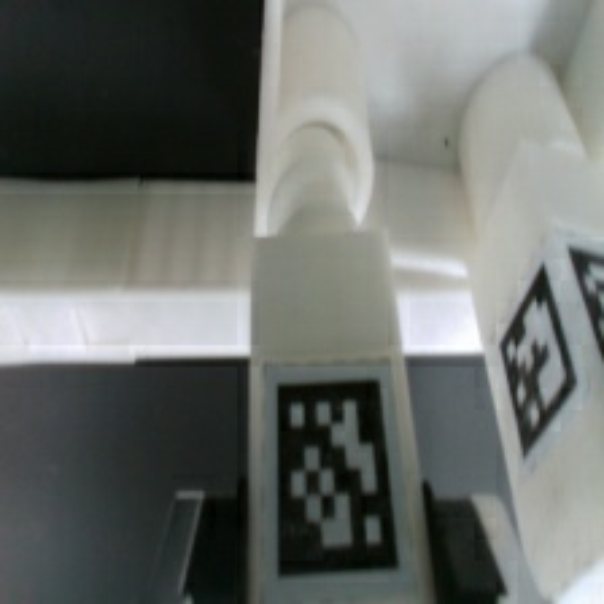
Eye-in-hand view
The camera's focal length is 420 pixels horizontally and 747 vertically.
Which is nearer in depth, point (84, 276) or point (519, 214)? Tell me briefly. Should be point (519, 214).
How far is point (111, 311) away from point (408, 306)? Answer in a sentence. My estimate is 10.3 cm.
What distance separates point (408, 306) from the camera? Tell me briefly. Maybe 14.9 cm.
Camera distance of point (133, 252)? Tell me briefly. Estimated at 14.9 cm.
